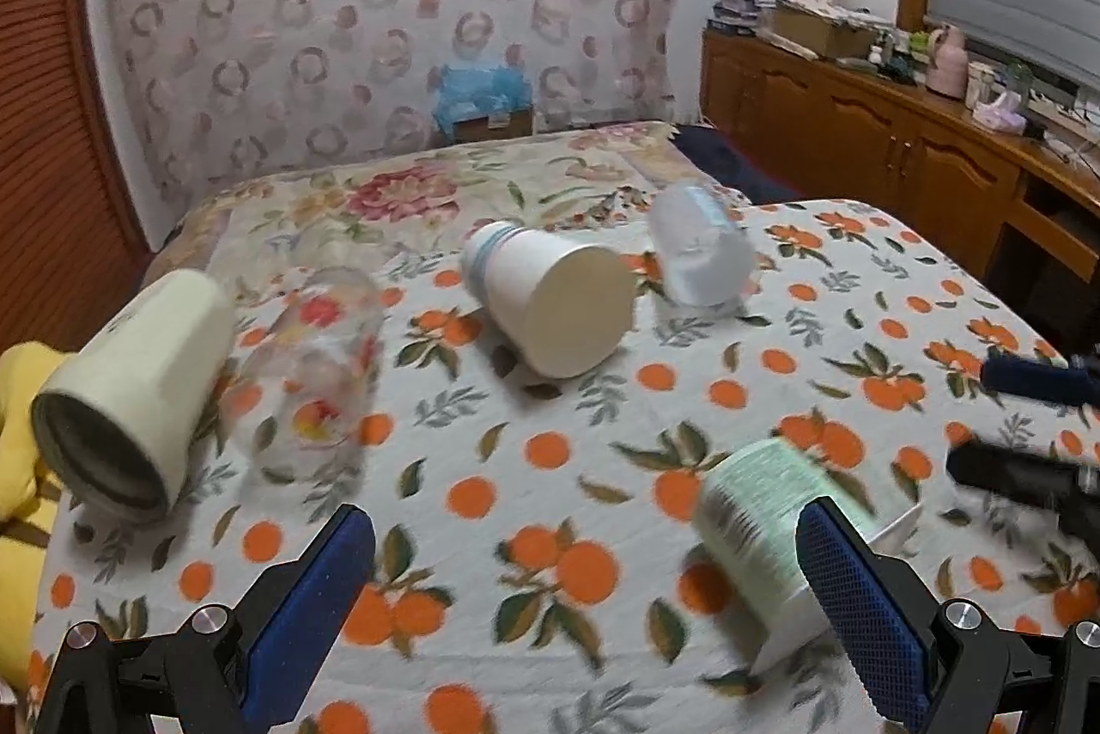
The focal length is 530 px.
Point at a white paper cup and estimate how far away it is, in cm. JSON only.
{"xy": [554, 305], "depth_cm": 24.5}
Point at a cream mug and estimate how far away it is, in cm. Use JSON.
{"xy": [133, 393], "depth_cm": 16.7}
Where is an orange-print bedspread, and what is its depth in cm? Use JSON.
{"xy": [554, 641], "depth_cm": 17.2}
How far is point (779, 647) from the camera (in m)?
0.153
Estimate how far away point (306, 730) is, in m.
0.136
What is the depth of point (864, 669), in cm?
7.3
